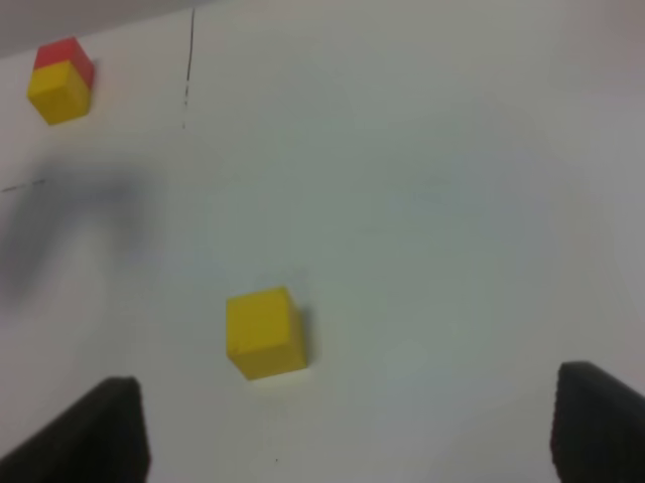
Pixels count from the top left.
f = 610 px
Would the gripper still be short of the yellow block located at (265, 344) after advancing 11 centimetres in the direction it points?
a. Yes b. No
a.
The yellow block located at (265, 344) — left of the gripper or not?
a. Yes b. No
a.
